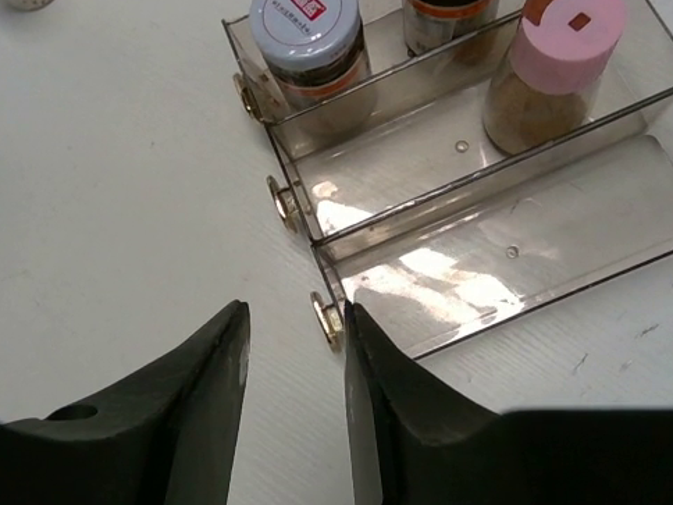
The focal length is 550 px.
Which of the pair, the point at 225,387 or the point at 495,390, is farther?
the point at 495,390

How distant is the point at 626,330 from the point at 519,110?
0.15 metres

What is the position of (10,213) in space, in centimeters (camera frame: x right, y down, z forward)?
(-25.4, -3.0, 41.3)

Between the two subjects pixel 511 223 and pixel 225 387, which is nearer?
pixel 225 387

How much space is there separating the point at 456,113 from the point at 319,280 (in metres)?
0.15

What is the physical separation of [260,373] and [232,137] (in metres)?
0.17

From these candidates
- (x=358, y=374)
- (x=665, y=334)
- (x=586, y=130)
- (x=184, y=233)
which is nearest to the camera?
(x=358, y=374)

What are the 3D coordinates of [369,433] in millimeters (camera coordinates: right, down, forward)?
(5, 28, 84)

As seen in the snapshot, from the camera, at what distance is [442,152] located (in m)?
0.37

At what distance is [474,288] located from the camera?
1.140ft

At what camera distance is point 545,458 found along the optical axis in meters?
0.03

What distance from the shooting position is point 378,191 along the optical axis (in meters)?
0.37

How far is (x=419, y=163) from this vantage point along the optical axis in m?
0.37

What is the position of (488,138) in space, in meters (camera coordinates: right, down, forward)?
(0.102, -0.076, 0.368)

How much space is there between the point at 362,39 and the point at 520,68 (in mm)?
91

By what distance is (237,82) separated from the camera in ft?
1.17

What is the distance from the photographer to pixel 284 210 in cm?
33.3

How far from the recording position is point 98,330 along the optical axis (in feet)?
1.25

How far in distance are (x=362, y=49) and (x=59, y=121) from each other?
0.846 feet

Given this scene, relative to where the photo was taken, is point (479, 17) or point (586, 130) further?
point (479, 17)

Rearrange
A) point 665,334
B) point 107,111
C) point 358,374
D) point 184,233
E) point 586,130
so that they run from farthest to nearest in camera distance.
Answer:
point 107,111 → point 184,233 → point 665,334 → point 586,130 → point 358,374

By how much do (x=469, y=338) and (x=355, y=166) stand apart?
13.7cm

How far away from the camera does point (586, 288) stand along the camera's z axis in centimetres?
33.7
